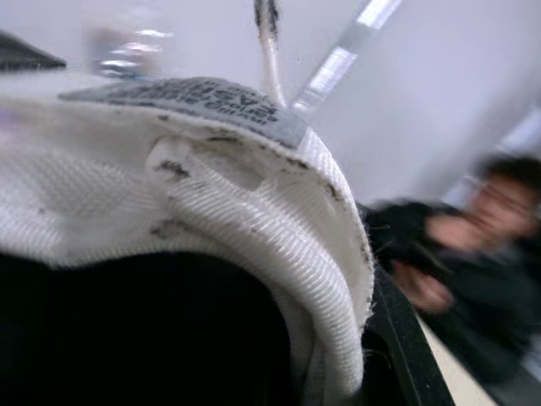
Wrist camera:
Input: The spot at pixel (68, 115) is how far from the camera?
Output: 2.1 in from the camera.
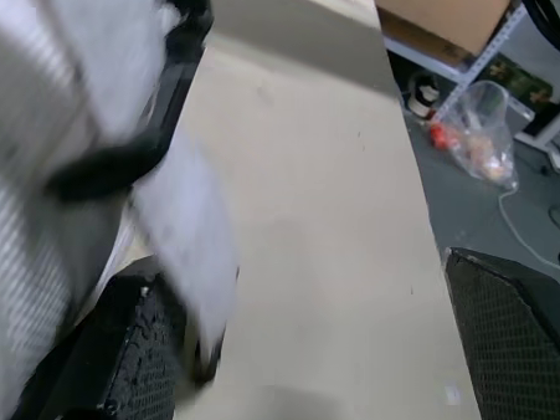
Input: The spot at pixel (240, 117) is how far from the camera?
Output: 7.0 in from the camera.
